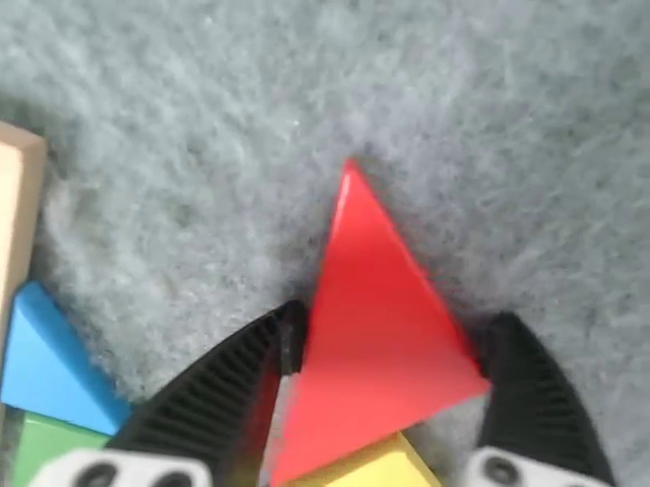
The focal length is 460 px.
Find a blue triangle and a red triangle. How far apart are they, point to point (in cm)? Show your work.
Blue triangle: pixel (51, 379), depth: about 11.3 cm
Red triangle: pixel (389, 362), depth: about 11.1 cm
Gap across the image: about 8.3 cm
Depth gap = 11.3 - 11.1 = 0.2 cm
Distance = sqrt(gap across the image^2 + depth gap^2) = sqrt(8.3^2 + 0.2^2) = 8.3 cm
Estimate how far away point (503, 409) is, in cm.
8.7
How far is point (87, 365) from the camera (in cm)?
11.7
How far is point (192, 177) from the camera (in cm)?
10.0
